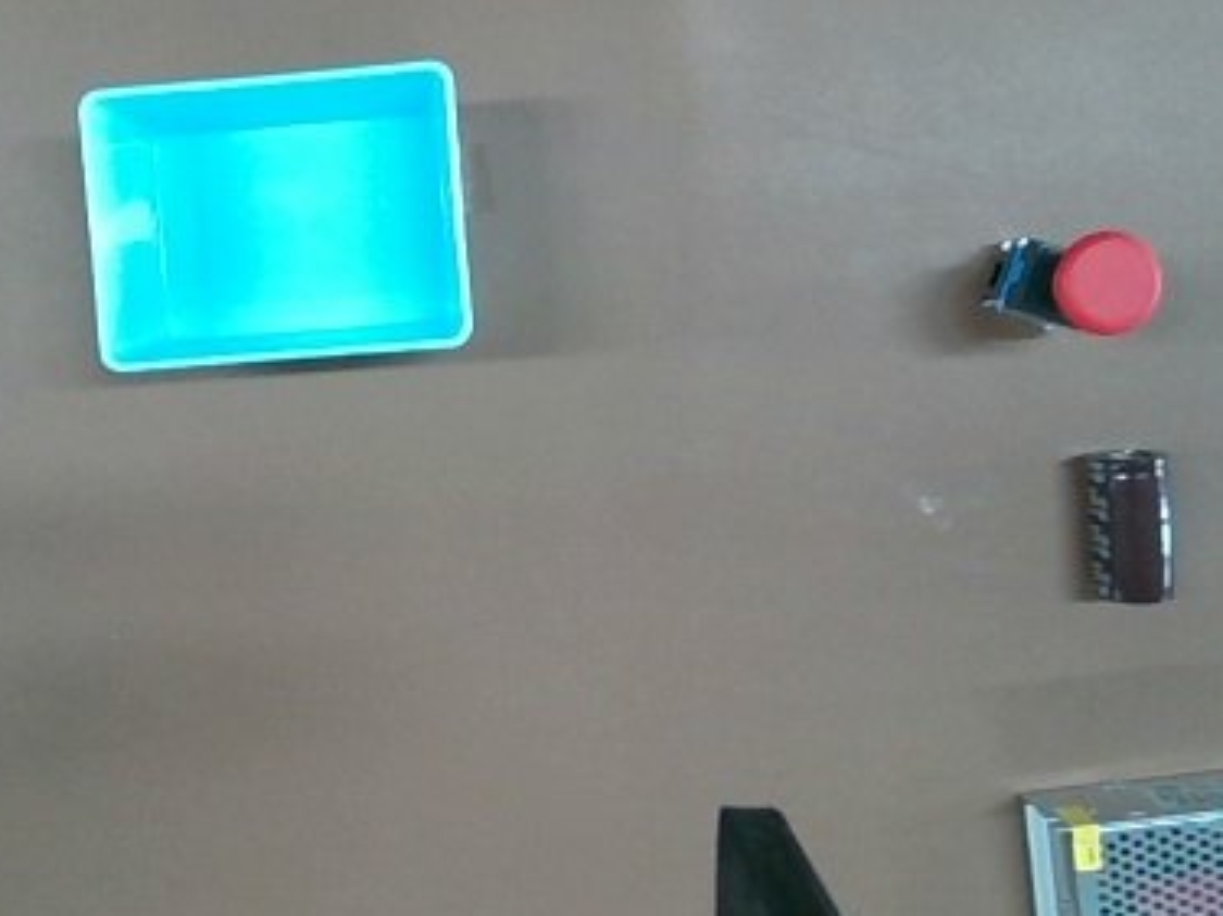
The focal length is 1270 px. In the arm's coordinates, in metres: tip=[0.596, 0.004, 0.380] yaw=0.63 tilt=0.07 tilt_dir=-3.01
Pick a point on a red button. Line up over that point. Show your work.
Red button: pixel (1107, 285)
Where the gripper would land: (460, 457)
Error right in the image ≈ 0.240 m
Error up in the image ≈ 0.070 m
Image right, in the arm's axes = (cos(yaw), sin(yaw)) = (cos(0.63), sin(0.63)) = (0.808, 0.589)
Image up, in the arm's axes = (-sin(yaw), cos(yaw)) = (-0.589, 0.808)
Move = error right × image right + error up × image up = 0.240 × (0.808, 0.589) + 0.070 × (-0.589, 0.808) = (0.153, 0.198) m
Goal = tip + move = (0.596, 0.004) + (0.153, 0.198) = (0.749, 0.202) m
Distance to move = √(0.153² + 0.198²) = 0.250 m
Lined up already (within 0.02 m)? 0.250 ≥ 0.02, so no
